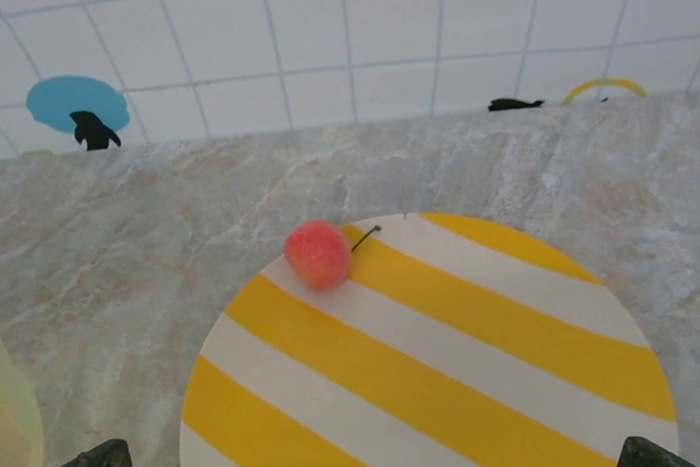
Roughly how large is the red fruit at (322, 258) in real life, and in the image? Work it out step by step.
Actual size: about 4.1 cm
Opposite edges: (301, 225), (338, 283)
Size in the image = sqrt((338 - 301)^2 + (283 - 225)^2) = 69 px
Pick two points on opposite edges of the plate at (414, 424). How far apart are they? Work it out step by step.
Actual size: about 25.2 cm
Opposite edges: (186, 400), (671, 400)
Size in the image = 671 - 186 = 485 px
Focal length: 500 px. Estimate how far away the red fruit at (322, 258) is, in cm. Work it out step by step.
Distance from the camera = focal length * actual size / size in the image = 500 * 4.1 / 69 = 29.7 cm
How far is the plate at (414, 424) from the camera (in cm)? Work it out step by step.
Distance from the camera = focal length * actual size / size in the image = 500 * 25.2 / 485 = 26.0 cm
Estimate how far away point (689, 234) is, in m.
0.319
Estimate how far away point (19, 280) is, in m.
0.355
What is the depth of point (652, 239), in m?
0.319
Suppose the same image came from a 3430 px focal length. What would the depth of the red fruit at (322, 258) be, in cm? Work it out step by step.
Distance from the camera = focal length * actual size / size in the image = 3430 * 4.1 / 69 = 203.8 cm
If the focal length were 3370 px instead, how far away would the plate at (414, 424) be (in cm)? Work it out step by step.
Distance from the camera = focal length * actual size / size in the image = 3370 * 25.2 / 485 = 175.1 cm
